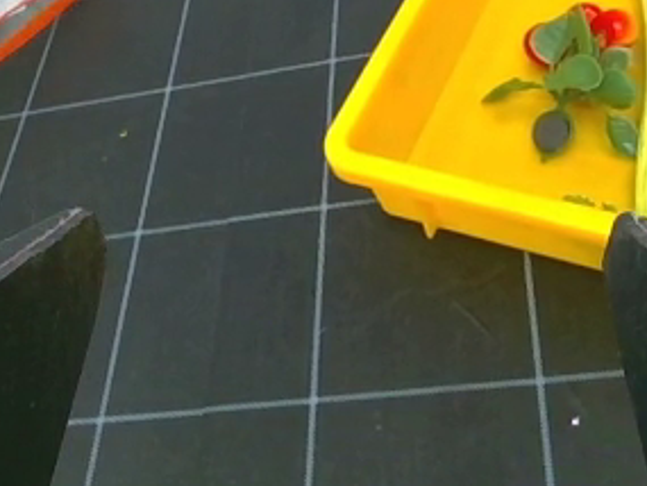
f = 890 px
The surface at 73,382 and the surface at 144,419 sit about 0.309 m from each other.
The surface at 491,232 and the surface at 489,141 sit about 0.065 m from each other.
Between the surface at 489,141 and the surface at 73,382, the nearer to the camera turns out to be the surface at 73,382.
